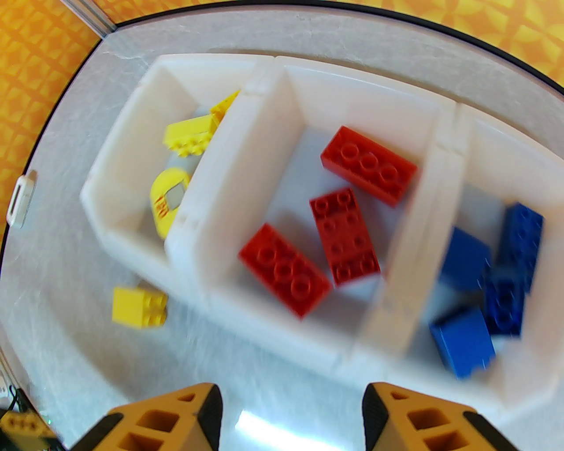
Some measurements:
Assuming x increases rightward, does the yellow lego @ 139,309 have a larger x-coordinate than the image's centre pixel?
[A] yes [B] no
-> B
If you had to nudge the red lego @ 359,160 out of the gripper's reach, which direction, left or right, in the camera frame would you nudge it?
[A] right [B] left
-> A
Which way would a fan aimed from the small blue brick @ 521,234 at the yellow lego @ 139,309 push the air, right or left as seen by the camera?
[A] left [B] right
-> A
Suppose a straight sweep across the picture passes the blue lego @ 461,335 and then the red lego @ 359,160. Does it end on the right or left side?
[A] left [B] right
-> A
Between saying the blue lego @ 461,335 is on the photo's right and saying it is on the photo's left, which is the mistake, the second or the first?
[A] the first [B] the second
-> B
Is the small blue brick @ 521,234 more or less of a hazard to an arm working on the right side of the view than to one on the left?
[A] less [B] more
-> B
